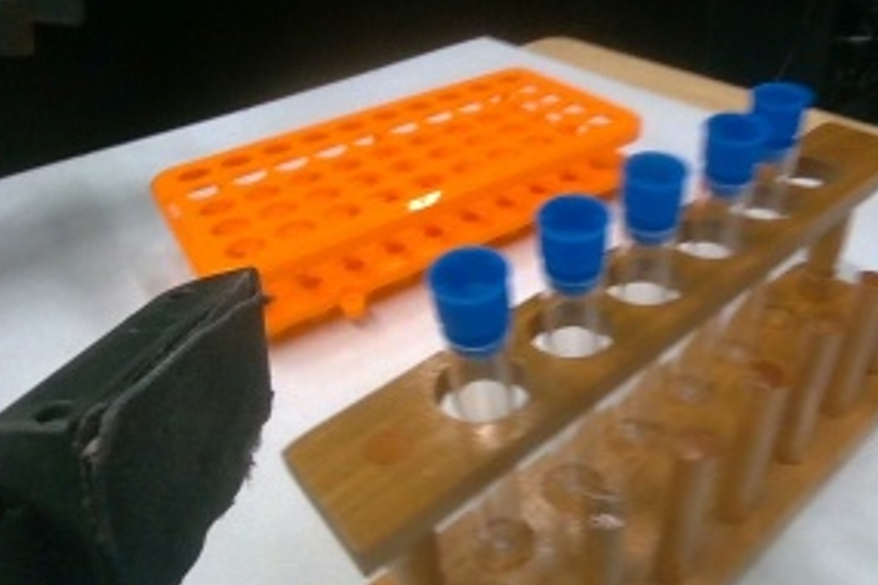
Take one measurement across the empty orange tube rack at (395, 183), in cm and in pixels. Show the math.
True span: about 23.4 cm
Edges: (193, 264), (638, 129)
Span in the image = sqrt((638 - 193)^2 + (264 - 129)^2) = 465 px
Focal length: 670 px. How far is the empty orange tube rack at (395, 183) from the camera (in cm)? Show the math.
Distance = focal length * true span / span in the image = 670 * 23.4 / 465 = 33.7 cm
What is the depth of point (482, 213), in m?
0.345
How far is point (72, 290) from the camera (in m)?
0.354
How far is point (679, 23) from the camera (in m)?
1.570
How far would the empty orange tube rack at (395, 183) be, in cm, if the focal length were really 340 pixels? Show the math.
Distance = focal length * true span / span in the image = 340 * 23.4 / 465 = 17.1 cm
